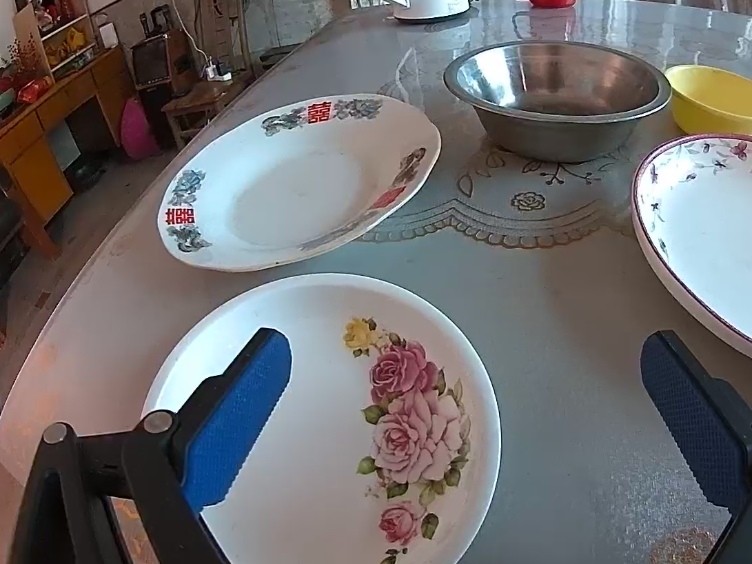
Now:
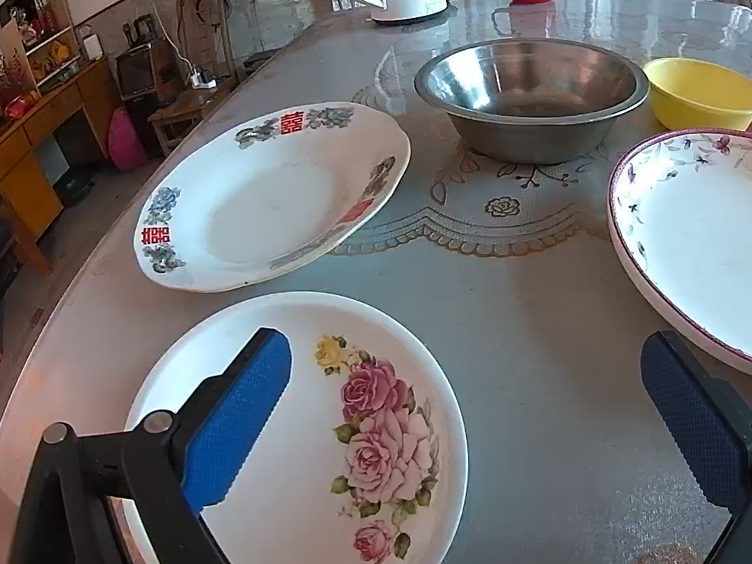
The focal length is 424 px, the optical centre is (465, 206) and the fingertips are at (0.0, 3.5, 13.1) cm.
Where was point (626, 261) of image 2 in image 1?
[650, 255]
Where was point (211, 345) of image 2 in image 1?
[237, 327]
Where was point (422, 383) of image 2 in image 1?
[454, 364]
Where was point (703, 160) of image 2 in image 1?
[721, 165]
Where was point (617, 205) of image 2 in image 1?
[640, 203]
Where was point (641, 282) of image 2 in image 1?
[665, 275]
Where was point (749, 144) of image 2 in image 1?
out of view
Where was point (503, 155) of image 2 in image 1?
[529, 152]
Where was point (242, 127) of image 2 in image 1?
[269, 115]
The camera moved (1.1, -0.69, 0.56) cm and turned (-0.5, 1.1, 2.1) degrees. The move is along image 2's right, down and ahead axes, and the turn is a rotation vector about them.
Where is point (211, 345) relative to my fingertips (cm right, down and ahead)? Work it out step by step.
In image 1: (237, 327)
Lens distortion: too large to triangulate
Depth ≈ 15.8 cm
Right of the camera ≈ -11.4 cm
Down from the camera ≈ 6.2 cm
From the fingertips = (right, down, depth) - fingertips = (-11.4, 6.2, 15.8) - (0.0, 3.5, 13.1) = (-11.4, 2.7, 2.7) cm
Would closing now pinch that exact spot? no
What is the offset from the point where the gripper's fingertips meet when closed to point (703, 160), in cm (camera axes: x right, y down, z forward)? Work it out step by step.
In image 1: (721, 165)
Lens distortion: too large to triangulate
Depth ≈ 25.6 cm
Right of the camera ≈ 16.3 cm
Down from the camera ≈ -3.1 cm
From the fingertips = (right, down, depth) - fingertips = (16.3, -3.1, 25.6) - (0.0, 3.5, 13.1) = (16.3, -6.6, 12.5) cm
Would closing now pinch that exact spot? no
